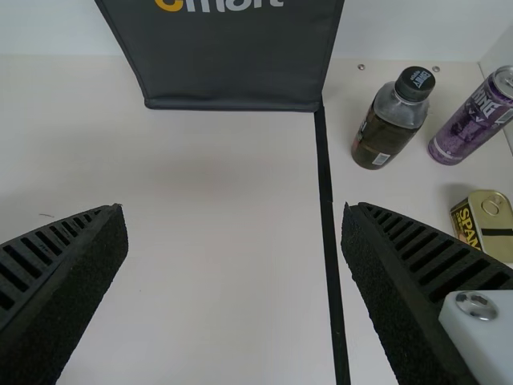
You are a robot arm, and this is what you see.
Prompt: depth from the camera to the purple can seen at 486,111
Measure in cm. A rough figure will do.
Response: The purple can seen at 486,111 sits about 39 cm away.

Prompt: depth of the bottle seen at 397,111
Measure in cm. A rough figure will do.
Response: The bottle seen at 397,111 sits about 38 cm away.

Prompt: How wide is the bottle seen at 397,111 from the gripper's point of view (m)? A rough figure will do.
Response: It measures about 0.07 m.

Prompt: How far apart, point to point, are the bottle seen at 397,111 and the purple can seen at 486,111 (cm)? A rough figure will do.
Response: It comes to 12 cm.

